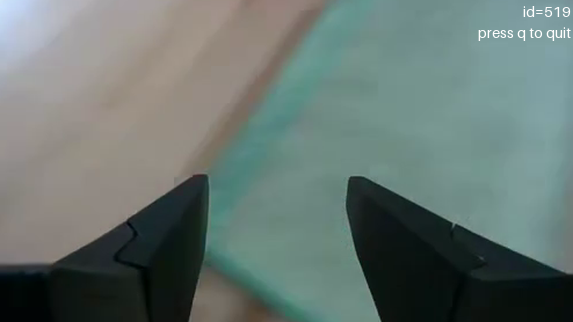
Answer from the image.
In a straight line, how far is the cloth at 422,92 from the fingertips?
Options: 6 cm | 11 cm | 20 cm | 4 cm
20 cm
